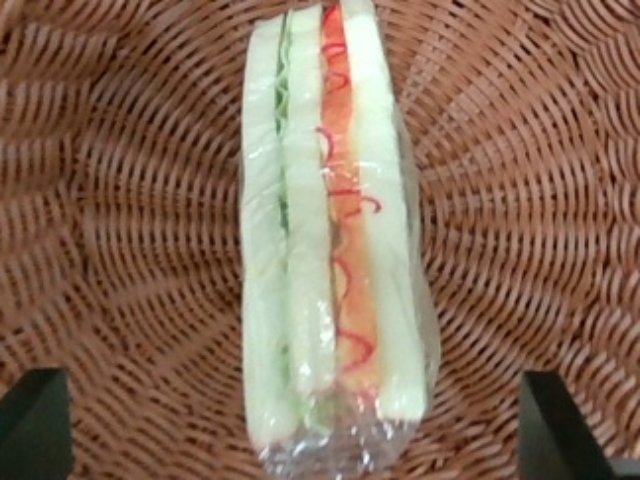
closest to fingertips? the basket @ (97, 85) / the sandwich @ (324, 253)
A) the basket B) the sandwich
B)

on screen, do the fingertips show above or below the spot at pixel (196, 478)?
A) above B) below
A)

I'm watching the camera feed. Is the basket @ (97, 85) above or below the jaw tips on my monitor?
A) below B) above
B)

